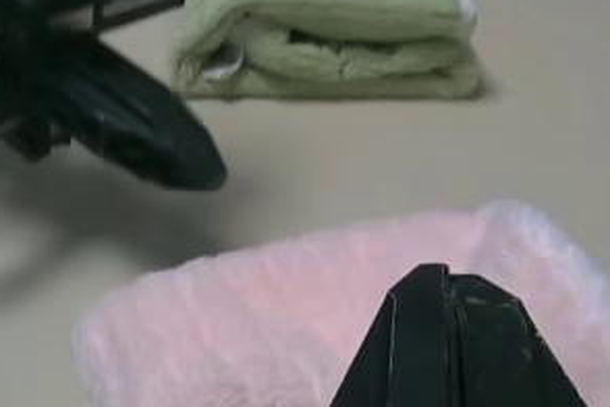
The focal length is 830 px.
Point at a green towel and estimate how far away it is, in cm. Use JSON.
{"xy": [297, 21], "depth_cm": 44.1}
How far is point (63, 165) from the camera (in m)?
0.376
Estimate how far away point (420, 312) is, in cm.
10.8
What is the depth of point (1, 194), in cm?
35.3
